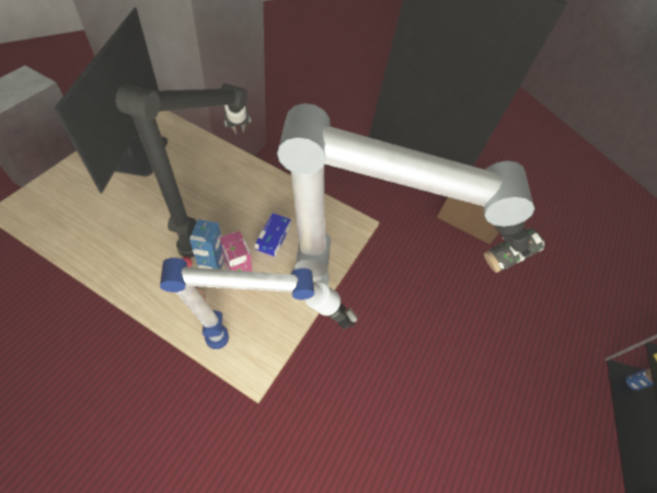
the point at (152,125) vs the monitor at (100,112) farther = monitor at (100,112)
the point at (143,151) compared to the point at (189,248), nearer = point at (189,248)
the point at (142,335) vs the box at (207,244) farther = point at (142,335)
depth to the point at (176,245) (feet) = 4.3
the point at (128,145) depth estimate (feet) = 4.8
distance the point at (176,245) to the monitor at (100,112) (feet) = 1.6
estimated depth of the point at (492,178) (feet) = 2.8
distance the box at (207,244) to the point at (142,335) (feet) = 3.2
